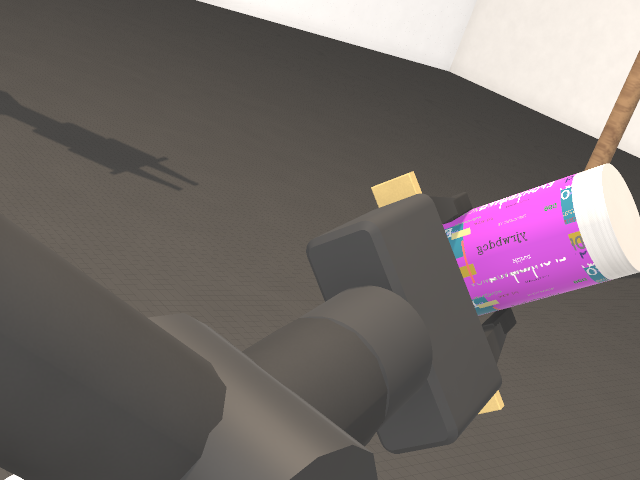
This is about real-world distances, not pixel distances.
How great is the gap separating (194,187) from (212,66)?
3.223 ft

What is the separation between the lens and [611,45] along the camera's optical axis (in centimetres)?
373.7

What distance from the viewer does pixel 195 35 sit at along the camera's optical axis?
244.5 cm

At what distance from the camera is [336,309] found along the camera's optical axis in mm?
332

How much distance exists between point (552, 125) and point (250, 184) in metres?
2.614

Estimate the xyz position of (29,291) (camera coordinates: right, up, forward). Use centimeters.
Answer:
(-6.7, -1.2, 20.6)

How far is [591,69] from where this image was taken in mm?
3799

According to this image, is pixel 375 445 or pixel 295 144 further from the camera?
pixel 295 144

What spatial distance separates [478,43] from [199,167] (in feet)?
10.630

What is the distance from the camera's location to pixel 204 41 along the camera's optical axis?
2.398 m

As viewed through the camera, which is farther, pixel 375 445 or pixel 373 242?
pixel 375 445

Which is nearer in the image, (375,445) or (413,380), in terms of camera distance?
(413,380)

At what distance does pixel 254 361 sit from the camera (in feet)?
0.932

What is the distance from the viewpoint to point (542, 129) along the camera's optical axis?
10.939ft

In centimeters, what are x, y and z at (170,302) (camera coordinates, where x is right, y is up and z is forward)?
(-13.4, -5.6, 80.0)

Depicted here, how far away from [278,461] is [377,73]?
9.831ft

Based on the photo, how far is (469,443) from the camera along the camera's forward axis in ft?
2.453
